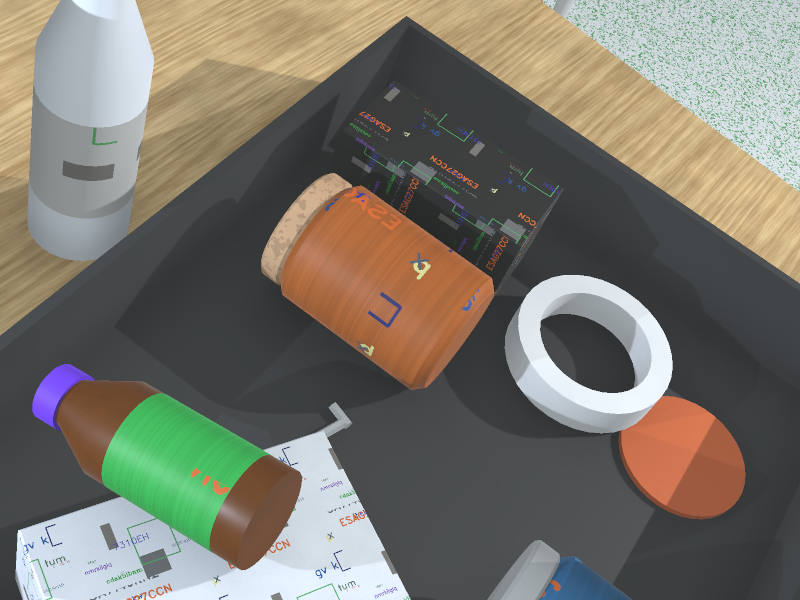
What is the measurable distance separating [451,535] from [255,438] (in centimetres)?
12.3

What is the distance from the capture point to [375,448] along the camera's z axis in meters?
0.660

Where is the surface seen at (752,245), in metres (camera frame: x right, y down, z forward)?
(0.267, -0.041, 0.863)

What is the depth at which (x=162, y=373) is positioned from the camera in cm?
64.9

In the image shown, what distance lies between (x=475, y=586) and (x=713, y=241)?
0.933 ft

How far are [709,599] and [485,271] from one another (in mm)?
236

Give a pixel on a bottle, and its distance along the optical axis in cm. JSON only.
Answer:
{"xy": [172, 462], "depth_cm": 51.0}

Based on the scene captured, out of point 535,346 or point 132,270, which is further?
point 535,346

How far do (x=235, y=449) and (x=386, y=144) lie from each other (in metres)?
0.256

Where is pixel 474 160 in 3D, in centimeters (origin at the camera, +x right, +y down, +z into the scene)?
(4.7, -8.8, 71.5)

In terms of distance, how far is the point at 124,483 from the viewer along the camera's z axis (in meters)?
0.519

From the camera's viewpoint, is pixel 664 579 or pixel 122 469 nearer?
pixel 122 469

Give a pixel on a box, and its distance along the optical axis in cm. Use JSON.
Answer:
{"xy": [446, 179], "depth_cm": 69.8}

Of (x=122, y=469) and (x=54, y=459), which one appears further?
(x=54, y=459)

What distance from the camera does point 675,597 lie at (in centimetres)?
65.8

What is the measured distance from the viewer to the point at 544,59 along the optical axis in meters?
0.925

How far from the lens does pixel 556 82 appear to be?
91.2 cm

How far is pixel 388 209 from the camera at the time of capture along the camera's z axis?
66.7 centimetres

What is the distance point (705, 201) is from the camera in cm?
87.8
